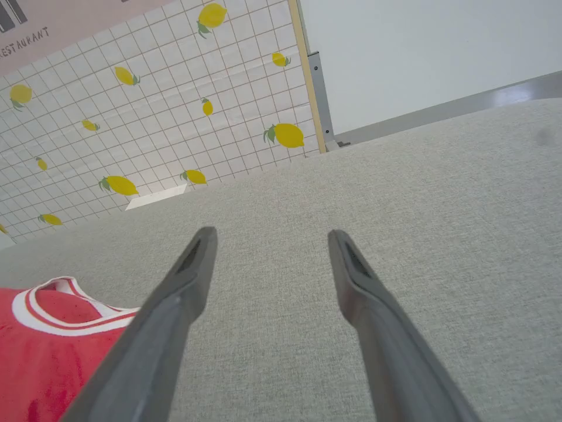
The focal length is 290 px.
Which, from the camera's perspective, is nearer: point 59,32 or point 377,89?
point 59,32

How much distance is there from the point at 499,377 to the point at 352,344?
7.5cm

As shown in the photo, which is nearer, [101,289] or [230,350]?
[230,350]

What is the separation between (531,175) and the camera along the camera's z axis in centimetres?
26.4

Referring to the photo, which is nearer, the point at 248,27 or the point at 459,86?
the point at 248,27

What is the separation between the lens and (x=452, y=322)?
0.587 feet

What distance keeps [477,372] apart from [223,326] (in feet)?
0.511

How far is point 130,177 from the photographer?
937 mm

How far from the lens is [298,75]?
78.7 centimetres

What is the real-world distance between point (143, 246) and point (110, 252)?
0.047 m

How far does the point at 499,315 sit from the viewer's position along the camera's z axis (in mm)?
176

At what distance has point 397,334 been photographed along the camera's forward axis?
6.9cm

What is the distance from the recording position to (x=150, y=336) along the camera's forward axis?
6.2 centimetres

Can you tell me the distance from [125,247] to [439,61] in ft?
3.561

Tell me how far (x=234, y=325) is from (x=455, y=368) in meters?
0.137

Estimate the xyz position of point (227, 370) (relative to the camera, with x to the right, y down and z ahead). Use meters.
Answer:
(-0.034, 0.102, 0.182)

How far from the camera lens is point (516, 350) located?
16.0cm

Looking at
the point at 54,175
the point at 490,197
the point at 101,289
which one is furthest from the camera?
the point at 54,175

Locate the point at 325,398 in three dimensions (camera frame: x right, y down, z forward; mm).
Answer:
(25, 103, 160)

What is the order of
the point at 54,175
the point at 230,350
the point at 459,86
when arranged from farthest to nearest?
1. the point at 459,86
2. the point at 54,175
3. the point at 230,350

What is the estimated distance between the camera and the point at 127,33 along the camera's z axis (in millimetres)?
697

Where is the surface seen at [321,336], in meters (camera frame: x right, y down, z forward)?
(0.026, 0.081, 0.188)

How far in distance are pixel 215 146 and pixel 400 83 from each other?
660mm
